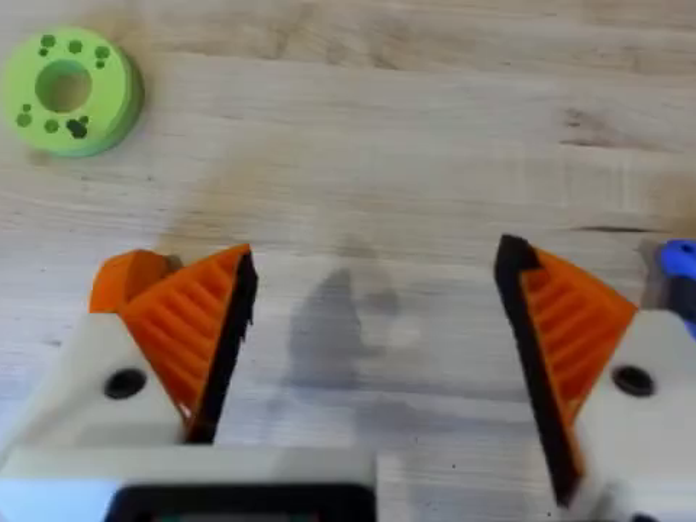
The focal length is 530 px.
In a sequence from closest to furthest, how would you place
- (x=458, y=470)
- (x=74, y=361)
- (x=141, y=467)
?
(x=141, y=467), (x=74, y=361), (x=458, y=470)

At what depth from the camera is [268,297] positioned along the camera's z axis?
0.363 meters

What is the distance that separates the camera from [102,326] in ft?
0.543

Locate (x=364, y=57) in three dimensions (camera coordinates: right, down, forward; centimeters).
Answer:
(1.2, -14.7, 38.1)

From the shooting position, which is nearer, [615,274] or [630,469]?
[630,469]

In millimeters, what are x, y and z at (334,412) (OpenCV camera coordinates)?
(-9, 100, 353)

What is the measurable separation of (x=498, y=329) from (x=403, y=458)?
106 mm

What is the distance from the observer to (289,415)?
354 mm

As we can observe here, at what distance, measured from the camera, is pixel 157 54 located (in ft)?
1.262

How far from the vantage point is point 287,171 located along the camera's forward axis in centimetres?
37.2

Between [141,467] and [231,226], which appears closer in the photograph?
[141,467]

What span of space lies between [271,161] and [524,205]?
179 mm

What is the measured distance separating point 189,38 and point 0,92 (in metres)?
0.138

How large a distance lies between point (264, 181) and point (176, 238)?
72 mm

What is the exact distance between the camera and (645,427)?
5.10 inches

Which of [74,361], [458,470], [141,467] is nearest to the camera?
[141,467]

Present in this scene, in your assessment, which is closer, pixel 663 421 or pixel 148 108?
pixel 663 421

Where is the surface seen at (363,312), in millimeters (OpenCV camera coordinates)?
(11, 35, 360)

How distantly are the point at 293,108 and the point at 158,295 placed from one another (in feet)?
0.767

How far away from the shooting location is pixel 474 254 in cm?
36.3

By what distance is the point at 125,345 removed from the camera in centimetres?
15.8

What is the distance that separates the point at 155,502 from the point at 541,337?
11.4 centimetres

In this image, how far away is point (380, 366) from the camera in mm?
356
